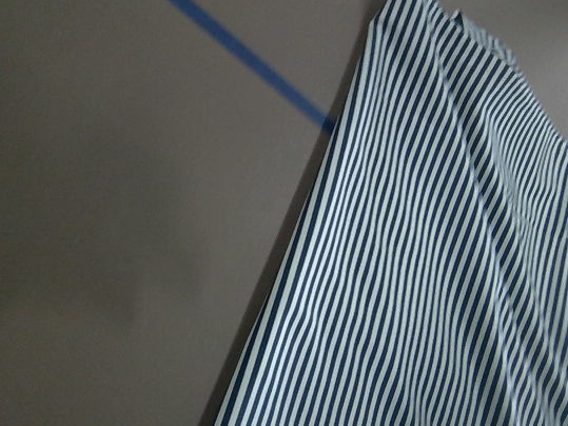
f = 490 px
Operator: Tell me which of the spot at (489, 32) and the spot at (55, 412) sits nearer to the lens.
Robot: the spot at (55, 412)
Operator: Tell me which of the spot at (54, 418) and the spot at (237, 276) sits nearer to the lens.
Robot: the spot at (54, 418)
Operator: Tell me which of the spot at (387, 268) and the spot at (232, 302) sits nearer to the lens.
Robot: the spot at (232, 302)
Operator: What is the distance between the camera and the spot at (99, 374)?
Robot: about 21.7 cm
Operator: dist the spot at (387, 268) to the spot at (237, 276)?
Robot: about 10.4 cm
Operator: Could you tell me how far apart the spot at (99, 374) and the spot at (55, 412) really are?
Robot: about 2.2 cm
